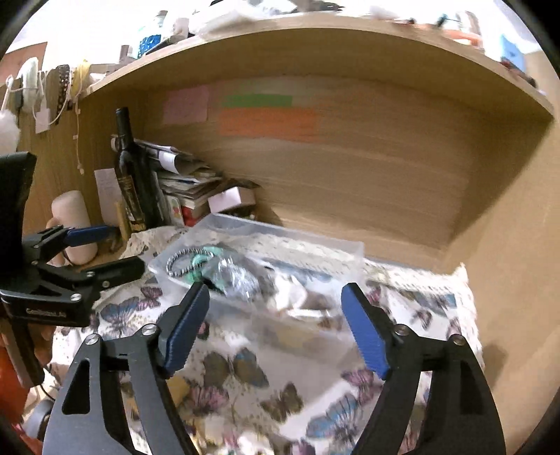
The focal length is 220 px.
camera-to-point (423, 216) distance: 349mm
camera-to-point (193, 259) distance: 262mm
camera-to-point (253, 294) distance: 216mm
camera-to-point (152, 194) distance: 372mm
